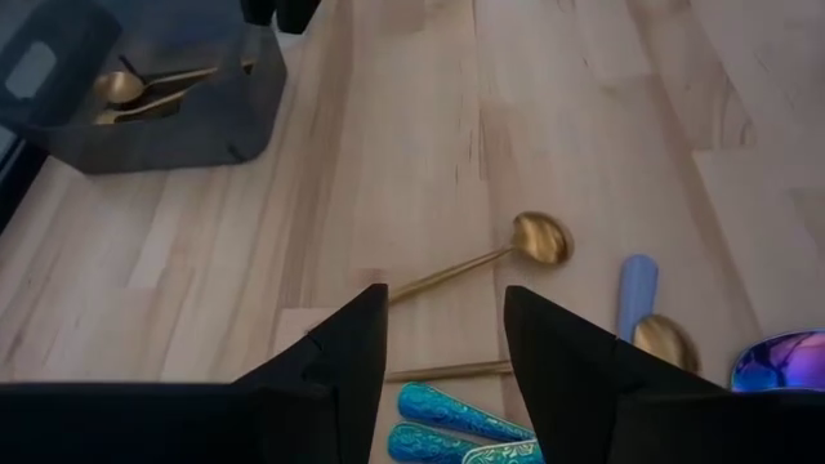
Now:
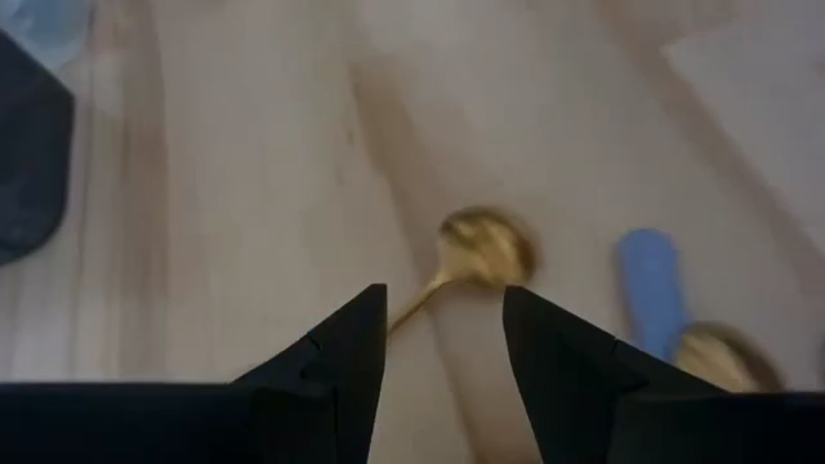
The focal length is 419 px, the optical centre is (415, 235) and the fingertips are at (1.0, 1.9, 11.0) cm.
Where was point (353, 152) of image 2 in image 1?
[470, 161]
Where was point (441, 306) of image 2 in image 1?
[502, 265]
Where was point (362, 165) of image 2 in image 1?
[474, 169]
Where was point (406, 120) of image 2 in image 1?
[510, 149]
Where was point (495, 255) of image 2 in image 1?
[544, 244]
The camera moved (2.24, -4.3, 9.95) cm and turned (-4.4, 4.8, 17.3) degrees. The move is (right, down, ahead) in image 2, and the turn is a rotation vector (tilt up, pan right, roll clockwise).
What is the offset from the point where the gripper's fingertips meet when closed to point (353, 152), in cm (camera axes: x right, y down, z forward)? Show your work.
In image 1: (470, 161)
Lens distortion: small
Without the rotation = (470, 161) rotated by (4.4, -4.8, -17.3) degrees = (406, 120)
Disparity in x = 406 - 353 = 53 px
Pixels from centre = 406 - 415 = -9 px
Depth = (focal length * move right - pixels from centre * move ahead) / disparity = (419 * 2.24 - (-9) * 9.95) / 53 = (938.56 - (-89.55)) / 53 = 1028.11 / 53 = 19.4 cm
Right of the camera = (x - centre x) * depth / focal length = (353 - 415) * 19.4 / 419 = -2.9 cm
Down from the camera = (y - centre y) * depth / focal length = (152 - 235) * 19.4 / 419 = -3.8 cm
Offset = (right, down, depth) - fingertips = (-2.9, -3.8, 19.4) - (1.0, 1.9, 11.0) = (-3.9, -5.7, 8.4) cm
Would the fingertips close on that exact spot? no
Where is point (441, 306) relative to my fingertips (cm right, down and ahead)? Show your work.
In image 1: (502, 265)
Lens distortion: small
Without the rotation = (502, 265) rotated by (4.4, -4.8, -17.3) degrees = (467, 211)
Disparity in y = 211 - 306 = -95 px
Pixels from centre = 211 - 235 = -24 px
Depth = (focal length * move down - pixels from centre * move ahead) / disparity = (419 * (-4.3) - (-24) * 9.95) / (-95) = (-1801.7 - (-238.8)) / (-95) = -1562.9 / (-95) = 16.5 cm
Right of the camera = (x - centre x) * depth / focal length = (441 - 415) * 16.5 / 419 = 1.0 cm
Down from the camera = (y - centre y) * depth / focal length = (306 - 235) * 16.5 / 419 = 2.8 cm
Offset = (right, down, depth) - fingertips = (1.0, 2.8, 16.5) - (1.0, 1.9, 11.0) = (0.0, 0.9, 5.5) cm
Would the fingertips close on that exact spot? no
